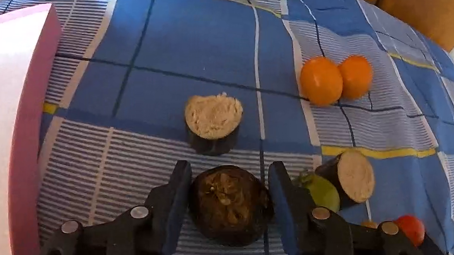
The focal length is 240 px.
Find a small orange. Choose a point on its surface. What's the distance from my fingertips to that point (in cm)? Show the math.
Where the fingertips would meet: pixel (227, 166), depth ≈ 13.1 cm
Small orange: pixel (320, 75), depth ≈ 17.0 cm
Forward = object depth − fingertip depth = 17.0 − 13.1 = 3.9 cm
Right of the fingertips ≈ 7.0 cm
Down from the fingertips ≈ -5.7 cm
Distance = √(forward² + right² + down²) = √(3.9² + 7.0² + (-5.7)²) = 9.8 cm
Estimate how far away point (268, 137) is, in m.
0.155
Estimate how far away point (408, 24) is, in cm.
42.4
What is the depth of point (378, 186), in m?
0.149
